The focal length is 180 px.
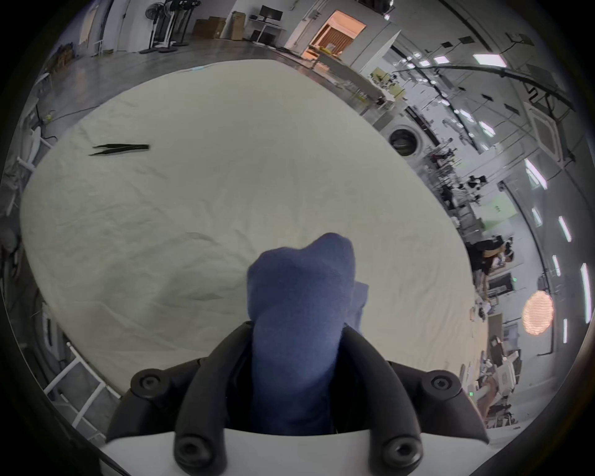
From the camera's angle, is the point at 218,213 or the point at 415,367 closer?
the point at 218,213

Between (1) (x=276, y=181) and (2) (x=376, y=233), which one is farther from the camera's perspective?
(2) (x=376, y=233)

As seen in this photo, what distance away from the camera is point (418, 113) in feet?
4.192

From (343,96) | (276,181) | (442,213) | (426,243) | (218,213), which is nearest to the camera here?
(218,213)

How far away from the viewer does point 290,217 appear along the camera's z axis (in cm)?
26.7

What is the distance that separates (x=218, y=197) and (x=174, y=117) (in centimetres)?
20.7

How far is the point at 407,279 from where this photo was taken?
37.3 centimetres

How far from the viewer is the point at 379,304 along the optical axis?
0.296m

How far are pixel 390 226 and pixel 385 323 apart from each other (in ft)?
0.776

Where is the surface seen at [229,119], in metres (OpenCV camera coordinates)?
(-0.138, -0.240, 0.283)

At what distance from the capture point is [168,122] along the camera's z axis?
0.692 feet

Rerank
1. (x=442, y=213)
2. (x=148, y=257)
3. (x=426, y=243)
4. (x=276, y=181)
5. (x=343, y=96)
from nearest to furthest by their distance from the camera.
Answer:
1. (x=148, y=257)
2. (x=276, y=181)
3. (x=426, y=243)
4. (x=442, y=213)
5. (x=343, y=96)

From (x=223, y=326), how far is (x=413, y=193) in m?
0.797

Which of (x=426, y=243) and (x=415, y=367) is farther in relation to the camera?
(x=426, y=243)

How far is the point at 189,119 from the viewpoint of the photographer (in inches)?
9.28

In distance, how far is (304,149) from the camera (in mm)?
353

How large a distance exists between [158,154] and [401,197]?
656 mm

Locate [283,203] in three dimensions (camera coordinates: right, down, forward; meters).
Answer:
(-0.022, -0.055, 0.271)

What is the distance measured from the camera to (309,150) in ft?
1.189

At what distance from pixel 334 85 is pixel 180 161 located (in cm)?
511.6

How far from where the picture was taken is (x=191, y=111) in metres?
0.244

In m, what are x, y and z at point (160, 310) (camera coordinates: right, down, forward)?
(-0.149, 0.078, 0.141)

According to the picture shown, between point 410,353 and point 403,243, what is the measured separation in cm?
28.5
